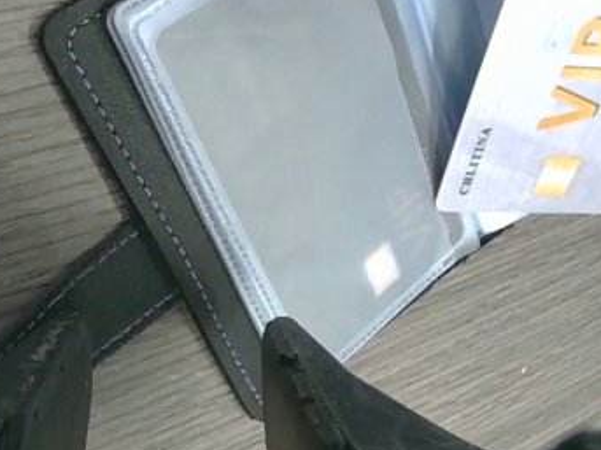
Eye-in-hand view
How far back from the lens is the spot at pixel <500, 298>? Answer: 22.1 cm.
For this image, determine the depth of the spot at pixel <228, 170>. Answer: 14.7 cm.
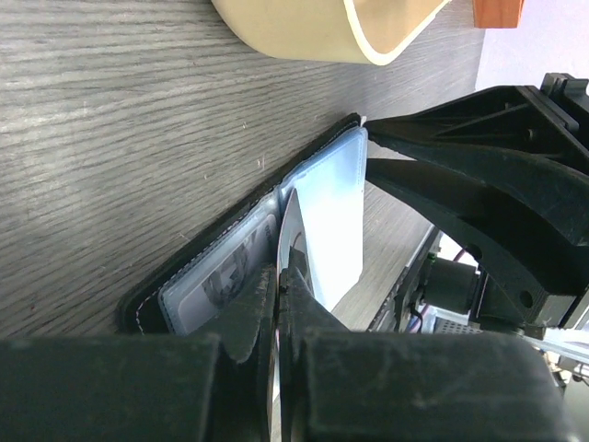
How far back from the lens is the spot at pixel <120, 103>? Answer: 9.0 cm.
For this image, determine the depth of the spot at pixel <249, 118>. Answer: 13.5 cm.
